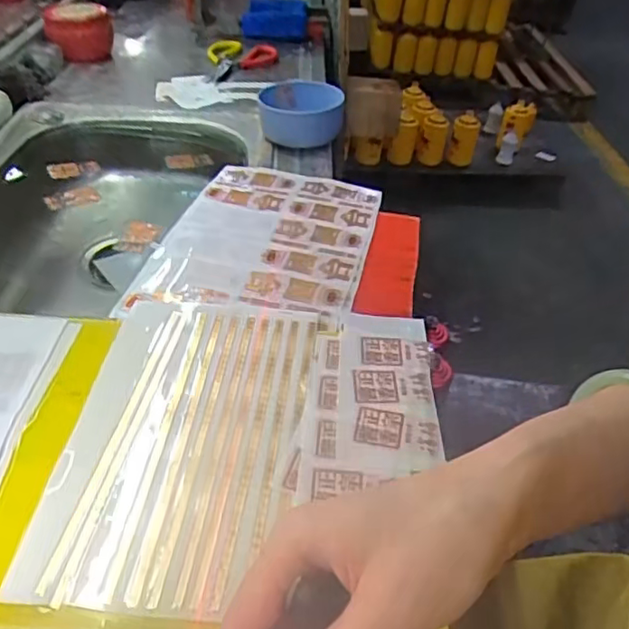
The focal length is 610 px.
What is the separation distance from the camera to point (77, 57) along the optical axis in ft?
3.363

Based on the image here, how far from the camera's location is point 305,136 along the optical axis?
0.783m

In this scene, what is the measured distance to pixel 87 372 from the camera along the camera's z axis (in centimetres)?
45.2

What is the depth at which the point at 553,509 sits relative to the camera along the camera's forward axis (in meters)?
0.261

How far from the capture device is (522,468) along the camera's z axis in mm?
245

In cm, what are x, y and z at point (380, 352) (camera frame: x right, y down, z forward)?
(5.2, 3.0, 47.8)

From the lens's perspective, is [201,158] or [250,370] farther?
[201,158]

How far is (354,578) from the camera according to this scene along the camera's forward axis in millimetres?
219

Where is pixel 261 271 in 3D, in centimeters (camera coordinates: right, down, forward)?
(-4.9, -4.0, 56.0)

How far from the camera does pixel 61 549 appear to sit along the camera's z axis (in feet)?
1.149

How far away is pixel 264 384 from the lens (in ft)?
1.489

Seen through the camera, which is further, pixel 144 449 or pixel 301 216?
pixel 301 216

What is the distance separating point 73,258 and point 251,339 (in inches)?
13.15

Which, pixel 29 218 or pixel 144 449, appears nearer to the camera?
pixel 144 449

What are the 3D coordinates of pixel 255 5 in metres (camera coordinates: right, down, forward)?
(-0.120, -0.625, 1.232)

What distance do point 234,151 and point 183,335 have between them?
0.383 metres

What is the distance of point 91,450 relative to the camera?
401 millimetres

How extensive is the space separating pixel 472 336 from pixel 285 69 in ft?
3.052

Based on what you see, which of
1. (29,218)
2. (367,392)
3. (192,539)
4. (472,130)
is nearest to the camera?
(192,539)

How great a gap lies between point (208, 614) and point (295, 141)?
59.9 cm

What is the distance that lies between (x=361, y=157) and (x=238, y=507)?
6.491 feet

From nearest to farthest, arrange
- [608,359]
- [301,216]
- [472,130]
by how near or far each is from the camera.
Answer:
1. [301,216]
2. [608,359]
3. [472,130]

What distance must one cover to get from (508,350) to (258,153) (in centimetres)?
117.2
